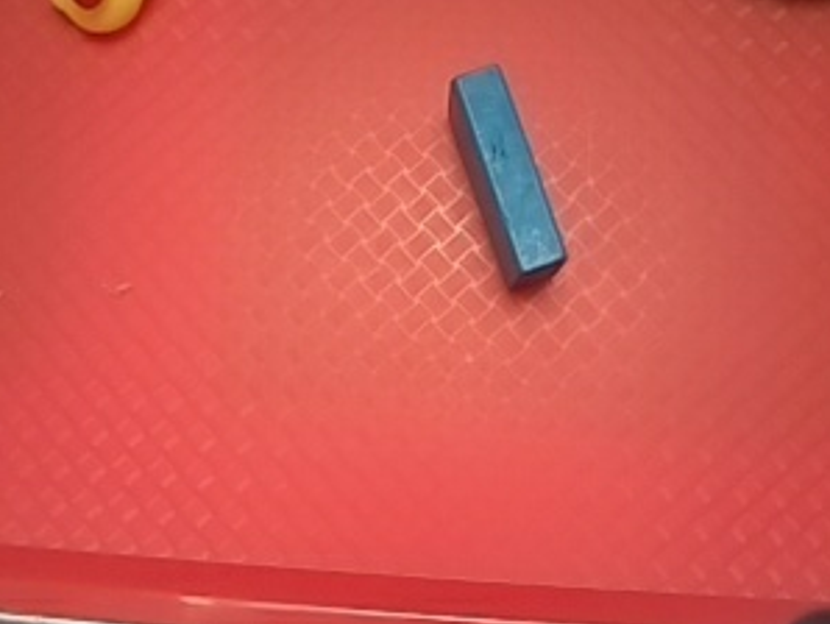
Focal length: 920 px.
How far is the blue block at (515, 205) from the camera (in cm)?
28.4
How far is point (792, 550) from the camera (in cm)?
29.5
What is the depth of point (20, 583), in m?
0.290
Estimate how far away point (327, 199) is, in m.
0.308
